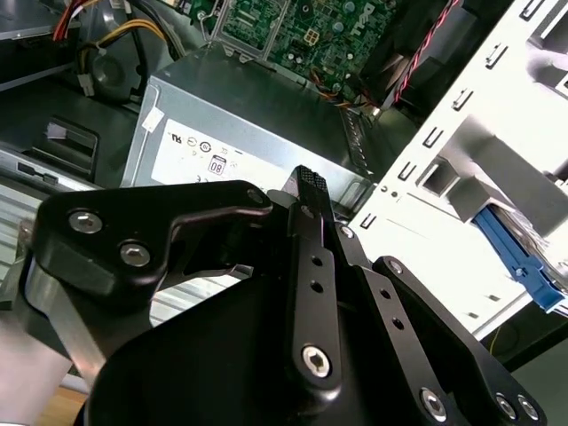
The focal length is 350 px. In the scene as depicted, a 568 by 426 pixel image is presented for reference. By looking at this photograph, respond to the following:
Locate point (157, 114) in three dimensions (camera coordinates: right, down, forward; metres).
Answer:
(-0.071, -0.055, 0.198)

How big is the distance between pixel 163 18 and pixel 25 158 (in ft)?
0.556

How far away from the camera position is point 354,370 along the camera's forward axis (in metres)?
0.075

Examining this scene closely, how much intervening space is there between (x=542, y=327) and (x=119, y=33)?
2087 mm

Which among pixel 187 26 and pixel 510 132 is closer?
pixel 187 26

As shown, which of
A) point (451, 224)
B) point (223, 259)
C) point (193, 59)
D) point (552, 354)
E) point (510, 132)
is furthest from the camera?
point (552, 354)

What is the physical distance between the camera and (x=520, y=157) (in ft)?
1.003

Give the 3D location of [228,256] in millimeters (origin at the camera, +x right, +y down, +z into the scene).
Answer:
(-17, 14, 107)

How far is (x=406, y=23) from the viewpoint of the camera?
0.690 ft

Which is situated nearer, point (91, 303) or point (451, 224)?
point (91, 303)

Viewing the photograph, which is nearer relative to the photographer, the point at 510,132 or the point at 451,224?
the point at 510,132

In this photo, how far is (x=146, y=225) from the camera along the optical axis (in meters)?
0.080

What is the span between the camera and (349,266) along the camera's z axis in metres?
0.105

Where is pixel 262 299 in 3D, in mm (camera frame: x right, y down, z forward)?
(-5, 21, 84)

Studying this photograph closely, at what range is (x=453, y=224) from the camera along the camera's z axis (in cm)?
41.4

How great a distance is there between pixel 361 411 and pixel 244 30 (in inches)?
11.89

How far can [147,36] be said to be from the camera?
0.314 meters

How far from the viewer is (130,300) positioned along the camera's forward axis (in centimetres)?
6.9

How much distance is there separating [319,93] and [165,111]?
0.166 m

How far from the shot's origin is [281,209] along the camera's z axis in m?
0.125

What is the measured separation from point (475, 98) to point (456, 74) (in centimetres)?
1.5

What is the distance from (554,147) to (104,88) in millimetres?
448

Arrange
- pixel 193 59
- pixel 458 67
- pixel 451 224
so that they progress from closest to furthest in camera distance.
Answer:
pixel 458 67 < pixel 193 59 < pixel 451 224
